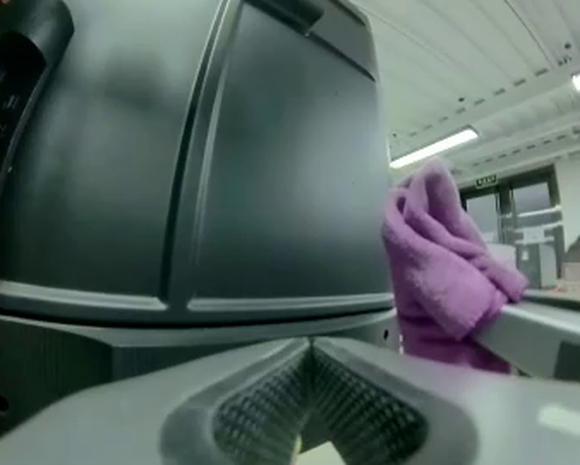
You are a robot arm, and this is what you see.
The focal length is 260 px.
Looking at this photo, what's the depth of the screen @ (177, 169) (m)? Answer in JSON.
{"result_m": 0.175}
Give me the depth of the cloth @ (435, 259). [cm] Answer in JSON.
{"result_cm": 12.2}
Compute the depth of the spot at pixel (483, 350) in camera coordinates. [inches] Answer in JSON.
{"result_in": 4.5}
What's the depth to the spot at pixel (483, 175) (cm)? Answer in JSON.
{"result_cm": 367.7}
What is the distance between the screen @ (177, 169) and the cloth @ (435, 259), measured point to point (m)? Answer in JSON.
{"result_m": 0.174}
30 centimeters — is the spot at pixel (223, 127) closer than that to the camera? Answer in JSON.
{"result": true}
